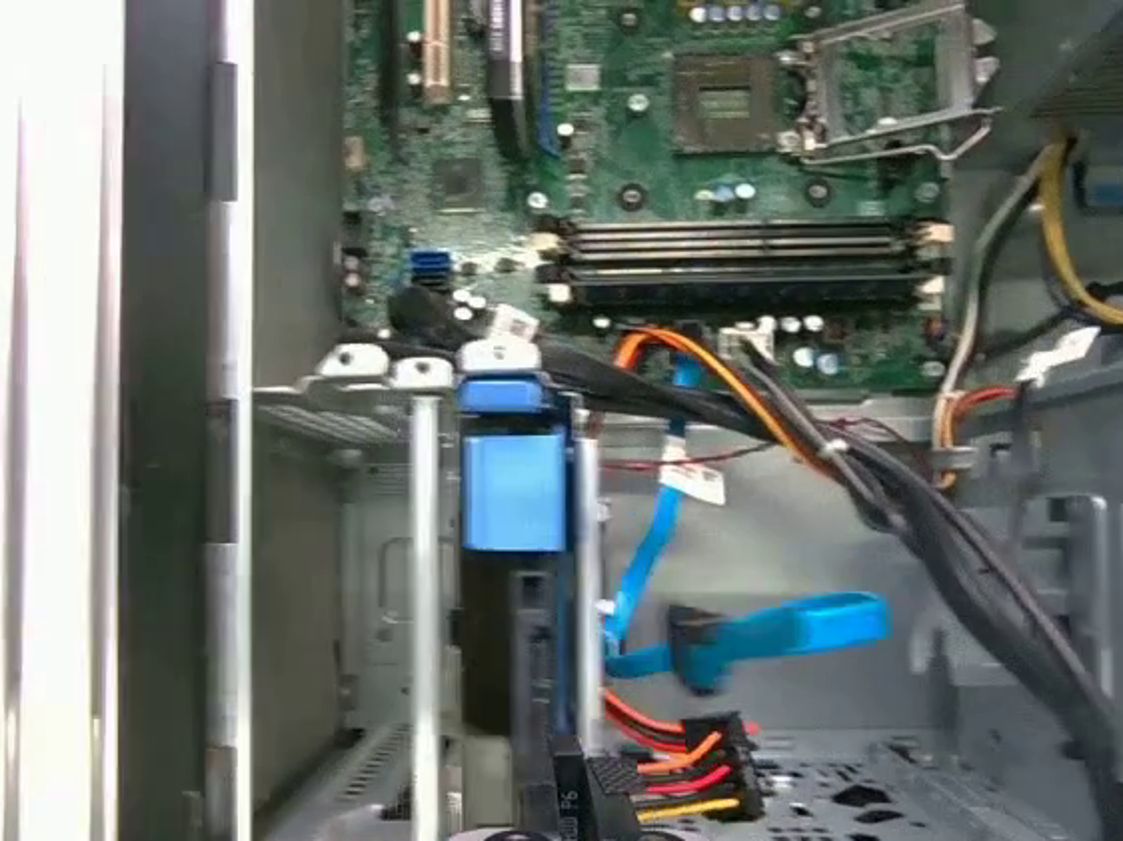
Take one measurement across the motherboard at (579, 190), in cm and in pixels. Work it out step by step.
Real span ≈ 24.1 cm
Endpoints: (347, 186), (943, 197)
Apparent span = sqrt((943 - 347)^2 + (197 - 186)^2) = 596 px
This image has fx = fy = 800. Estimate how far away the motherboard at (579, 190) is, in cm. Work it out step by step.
Distance from the camera = focal length * real span / apparent span = 800 * 24.1 / 596 = 32.3 cm
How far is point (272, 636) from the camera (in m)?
0.24
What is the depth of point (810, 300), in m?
0.31
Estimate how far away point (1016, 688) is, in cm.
27.1
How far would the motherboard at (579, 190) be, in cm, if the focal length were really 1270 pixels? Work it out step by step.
Distance from the camera = focal length * real span / apparent span = 1270 * 24.1 / 596 = 51.4 cm
